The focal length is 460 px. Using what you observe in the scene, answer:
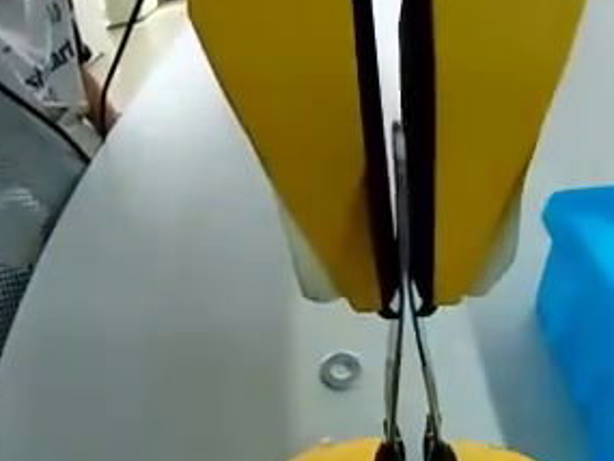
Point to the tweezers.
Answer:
[410,358]

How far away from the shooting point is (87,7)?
2.951m

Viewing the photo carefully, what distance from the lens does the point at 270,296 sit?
0.193 m

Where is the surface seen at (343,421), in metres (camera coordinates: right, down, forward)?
(0.010, 0.065, 0.146)

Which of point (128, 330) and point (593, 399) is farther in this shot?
point (128, 330)

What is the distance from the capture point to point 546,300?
5.96 inches

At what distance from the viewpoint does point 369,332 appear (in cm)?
17.2

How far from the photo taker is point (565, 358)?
136 mm

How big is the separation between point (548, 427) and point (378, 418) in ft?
0.194

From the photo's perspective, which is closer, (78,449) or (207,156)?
(78,449)

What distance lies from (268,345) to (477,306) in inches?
3.36

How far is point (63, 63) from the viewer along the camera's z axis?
29.20 inches

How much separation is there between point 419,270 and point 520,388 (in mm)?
114

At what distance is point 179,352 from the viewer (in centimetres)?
17.7

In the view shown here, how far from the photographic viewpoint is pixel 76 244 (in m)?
0.240

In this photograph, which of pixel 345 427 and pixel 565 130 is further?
pixel 565 130

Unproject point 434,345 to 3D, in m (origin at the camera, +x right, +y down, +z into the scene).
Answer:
(0.047, 0.044, 0.163)
